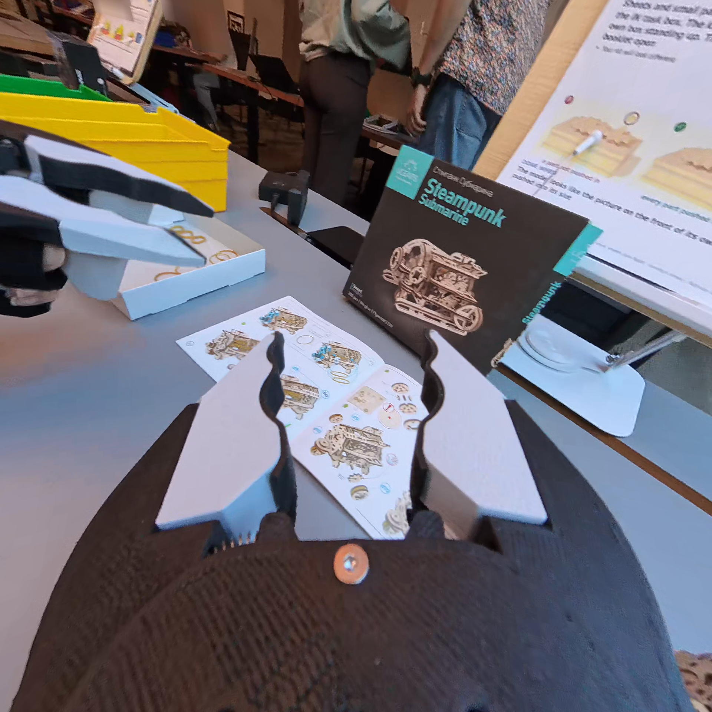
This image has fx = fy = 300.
In terms of distance to the camera, between the spot at pixel column 700, row 122 and the spot at pixel column 190, row 109 the larger belongs to the spot at pixel column 190, row 109.
The spot at pixel column 664, row 53 sits 228 mm from the camera.
Checking the spot at pixel column 21, row 56 against the spot at pixel column 307, row 571, the farther from the camera turns out to be the spot at pixel column 21, row 56.
A straight line from the spot at pixel column 307, row 571 to the spot at pixel column 700, row 122 would be 379 mm long.
Between the spot at pixel column 530, row 158 and the spot at pixel column 319, row 26, the one closer to the camera is the spot at pixel column 530, row 158.
